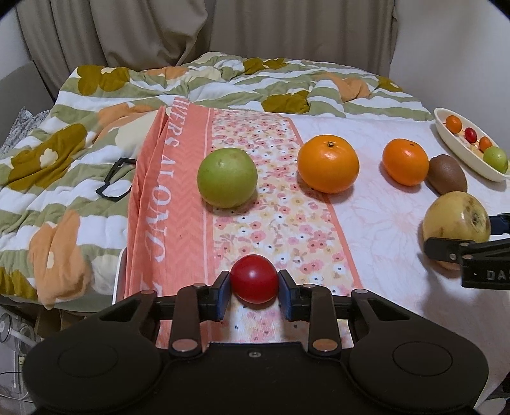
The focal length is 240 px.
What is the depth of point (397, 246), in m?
0.186
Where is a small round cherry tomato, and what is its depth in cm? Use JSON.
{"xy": [254, 277], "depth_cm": 13.8}
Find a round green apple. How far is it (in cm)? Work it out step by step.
Pixel: (227, 176)
Edge pixels: (197, 178), (257, 178)
Size in the image = 257 - 197 = 60 px
Actual size ≈ 5.0 cm
Depth = focal length × actual size / size in the image = 240 × 5.0 / 60 = 20.0 cm
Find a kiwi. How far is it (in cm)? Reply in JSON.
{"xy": [445, 176], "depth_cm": 20.4}
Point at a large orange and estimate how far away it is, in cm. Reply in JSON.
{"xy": [328, 163], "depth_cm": 19.1}
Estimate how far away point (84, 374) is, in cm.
3.9
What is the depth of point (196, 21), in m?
0.808
